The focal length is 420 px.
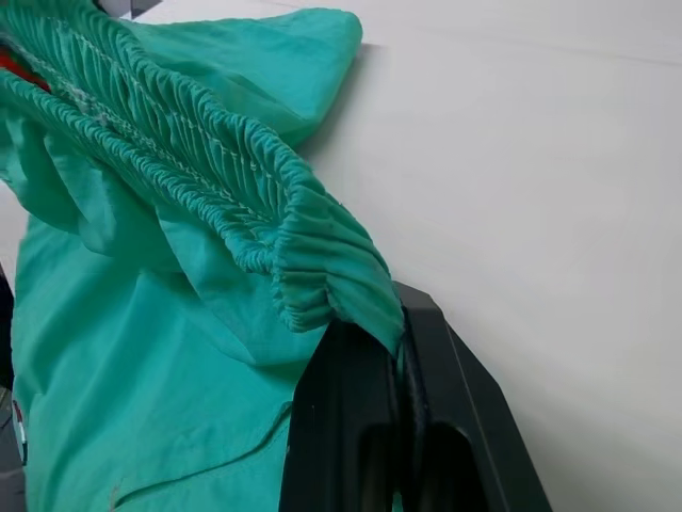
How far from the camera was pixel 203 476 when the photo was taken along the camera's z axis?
146mm

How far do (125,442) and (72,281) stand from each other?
10.2 cm

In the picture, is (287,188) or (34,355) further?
(34,355)

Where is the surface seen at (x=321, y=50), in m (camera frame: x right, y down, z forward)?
(-0.010, -0.141, 0.287)

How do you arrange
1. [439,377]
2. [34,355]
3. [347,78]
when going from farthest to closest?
[347,78], [34,355], [439,377]

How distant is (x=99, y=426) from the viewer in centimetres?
17.8

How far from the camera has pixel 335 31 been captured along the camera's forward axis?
0.302 m

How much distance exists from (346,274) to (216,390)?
0.117 m

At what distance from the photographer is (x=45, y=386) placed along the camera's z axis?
0.203 m

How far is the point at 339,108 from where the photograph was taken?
297mm

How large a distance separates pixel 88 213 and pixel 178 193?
68mm

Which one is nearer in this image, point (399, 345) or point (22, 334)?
point (399, 345)

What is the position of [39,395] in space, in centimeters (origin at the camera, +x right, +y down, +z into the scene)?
(-14.3, 6.7, 20.1)

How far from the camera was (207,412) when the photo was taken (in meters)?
0.160

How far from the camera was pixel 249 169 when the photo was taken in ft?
0.271

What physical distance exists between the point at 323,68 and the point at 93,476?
24.9 cm

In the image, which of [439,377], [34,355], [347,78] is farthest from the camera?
[347,78]

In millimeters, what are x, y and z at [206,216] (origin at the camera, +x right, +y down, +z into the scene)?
(-28, -9, 92)

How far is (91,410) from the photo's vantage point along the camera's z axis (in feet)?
0.594

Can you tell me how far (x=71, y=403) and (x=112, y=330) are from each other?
36mm

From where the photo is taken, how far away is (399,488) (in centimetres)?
6.4

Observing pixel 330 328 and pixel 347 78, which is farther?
pixel 347 78
